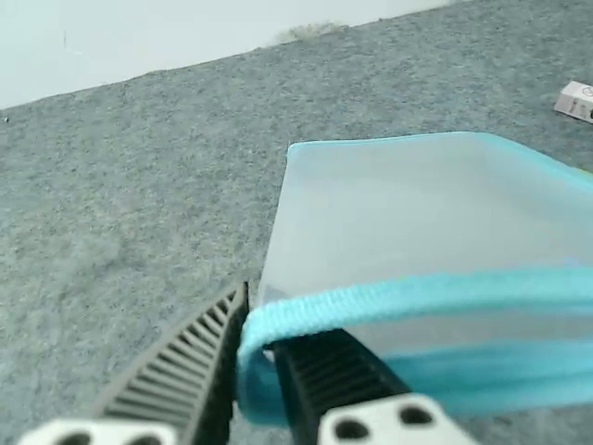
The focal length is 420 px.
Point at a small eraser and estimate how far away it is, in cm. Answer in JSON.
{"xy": [575, 101], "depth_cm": 29.5}
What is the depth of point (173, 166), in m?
0.346
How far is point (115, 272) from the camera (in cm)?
27.9
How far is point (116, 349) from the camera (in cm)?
24.0
